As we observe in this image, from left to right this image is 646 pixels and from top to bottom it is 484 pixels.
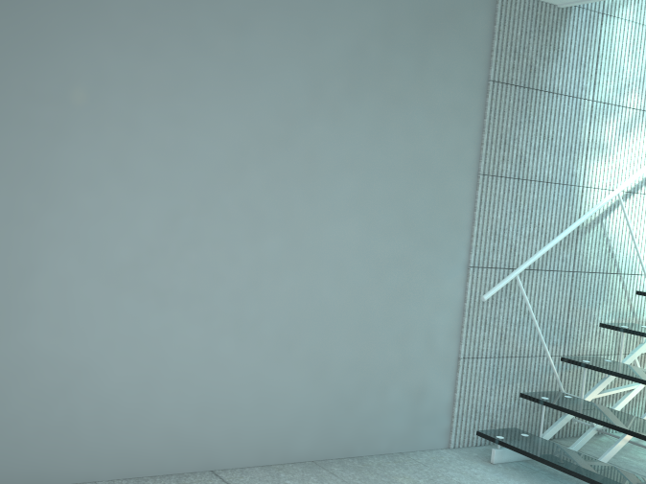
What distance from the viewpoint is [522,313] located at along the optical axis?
393 cm

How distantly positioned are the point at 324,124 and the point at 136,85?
77 centimetres

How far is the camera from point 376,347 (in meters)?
3.51

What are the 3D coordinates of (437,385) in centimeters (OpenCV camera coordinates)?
(50, 62, 371)

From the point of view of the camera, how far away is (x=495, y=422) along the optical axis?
3.91 m

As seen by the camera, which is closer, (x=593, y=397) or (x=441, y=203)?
(x=441, y=203)

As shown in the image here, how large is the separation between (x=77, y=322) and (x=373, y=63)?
4.96ft

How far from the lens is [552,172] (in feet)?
13.0

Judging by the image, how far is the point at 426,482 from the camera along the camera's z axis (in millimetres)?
3289

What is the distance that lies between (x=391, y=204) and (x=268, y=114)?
671 millimetres

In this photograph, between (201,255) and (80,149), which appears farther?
(201,255)

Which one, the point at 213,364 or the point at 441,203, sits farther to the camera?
the point at 441,203

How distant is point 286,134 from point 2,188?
3.45 feet

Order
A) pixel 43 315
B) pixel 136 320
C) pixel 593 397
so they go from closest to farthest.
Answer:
pixel 43 315 → pixel 136 320 → pixel 593 397

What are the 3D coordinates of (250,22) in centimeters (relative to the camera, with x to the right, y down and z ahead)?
(-26, -79, 306)

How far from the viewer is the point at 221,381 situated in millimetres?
3142

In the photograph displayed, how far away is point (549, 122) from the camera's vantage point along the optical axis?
3905mm

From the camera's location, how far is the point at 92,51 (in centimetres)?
276

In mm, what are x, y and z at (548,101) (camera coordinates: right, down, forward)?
(1016, -636, 3881)

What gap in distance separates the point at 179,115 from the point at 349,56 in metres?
0.75

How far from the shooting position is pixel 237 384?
3.18m

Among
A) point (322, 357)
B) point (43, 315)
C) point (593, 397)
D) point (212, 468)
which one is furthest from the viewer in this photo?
point (593, 397)

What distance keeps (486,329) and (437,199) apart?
2.13 ft
